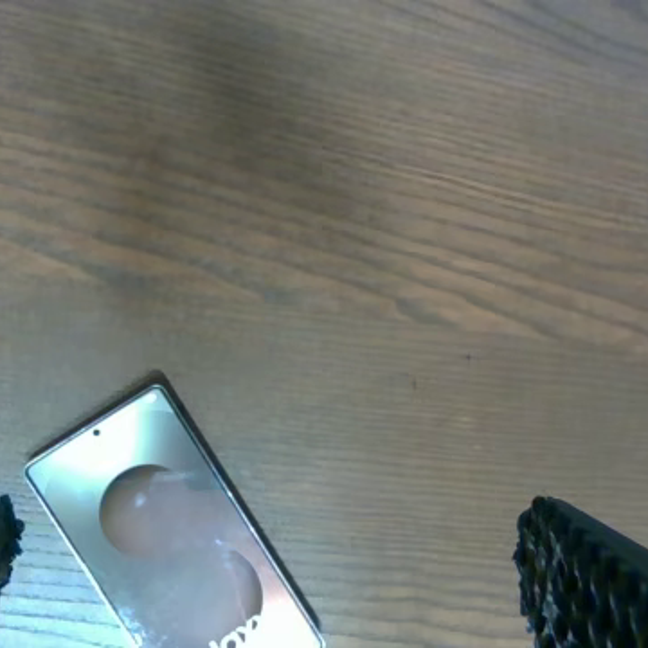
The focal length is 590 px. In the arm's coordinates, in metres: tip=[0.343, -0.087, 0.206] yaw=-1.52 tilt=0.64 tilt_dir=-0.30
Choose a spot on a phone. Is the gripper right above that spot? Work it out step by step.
Phone: at (130, 485)
Where the gripper would land: (164, 447)
Gap right in the picture ≈ -0.016 m
Gap up in the picture ≈ -0.018 m
Picture right, in the arm's axes = (cos(yaw), sin(yaw)) = (cos(-1.52), sin(-1.52)) = (0.051, -0.999)
Picture up, in the arm's axes = (-sin(yaw), cos(yaw)) = (0.999, 0.051)
Move = gap right × picture right + gap up × picture up = -0.016 × (0.051, -0.999) + (-0.018) × (0.999, 0.051) = (-0.019, 0.015) m
Target = tip + move = (0.343, -0.087) + (-0.019, 0.015) = (0.324, -0.072) m
Length of the move = √((-0.019)² + 0.015²) = 0.024 m
Lined up (within 0.02 m)? 0.024 ≥ 0.02, so no
